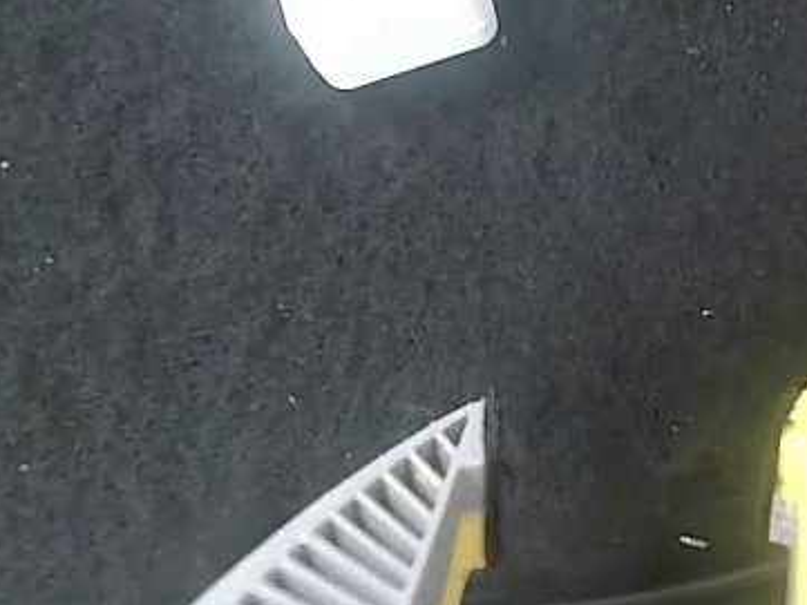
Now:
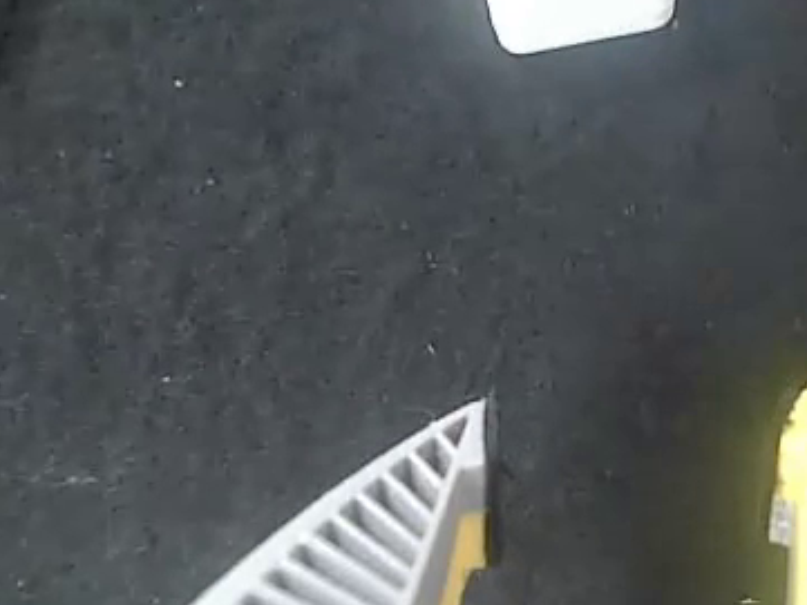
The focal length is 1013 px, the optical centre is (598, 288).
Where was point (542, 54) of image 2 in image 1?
[371, 86]
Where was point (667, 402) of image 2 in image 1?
[538, 421]
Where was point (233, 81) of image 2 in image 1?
[61, 154]
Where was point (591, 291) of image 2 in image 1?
[449, 319]
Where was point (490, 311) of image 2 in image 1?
[348, 353]
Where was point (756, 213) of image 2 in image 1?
[607, 217]
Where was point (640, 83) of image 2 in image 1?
[475, 103]
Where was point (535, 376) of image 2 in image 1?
[401, 412]
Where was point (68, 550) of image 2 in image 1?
out of view
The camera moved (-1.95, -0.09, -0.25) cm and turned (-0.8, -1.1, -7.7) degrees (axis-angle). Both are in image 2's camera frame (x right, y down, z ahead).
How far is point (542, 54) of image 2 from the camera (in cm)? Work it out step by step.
In image 1: (371, 86)
Lens distortion: small
Without the rotation = (371, 86) rotated by (0.8, 1.1, 7.7) degrees = (421, 45)
Disparity in x = 421 - 542 = -121 px
Pixels from centre = 421 - 598 = -177 px
Depth = (focal length * move right - pixels from centre * move ahead) / disparity = (1013 * (-1.95) - (-177) * (-0.25)) / (-121) = (-1975.35 - 44.25) / (-121) = -2019.6 / (-121) = 16.7 cm
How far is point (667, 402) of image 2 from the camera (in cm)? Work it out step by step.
In image 1: (538, 421)
Lens distortion: small
Without the rotation = (538, 421) rotated by (0.8, 1.1, 7.7) degrees = (541, 399)
Disparity in x = 541 - 667 = -126 px
Pixels from centre = 541 - 598 = -57 px
Depth = (focal length * move right - pixels from centre * move ahead) / disparity = (1013 * (-1.95) - (-57) * (-0.25)) / (-126) = (-1975.35 - 14.25) / (-126) = -1989.6 / (-126) = 15.8 cm
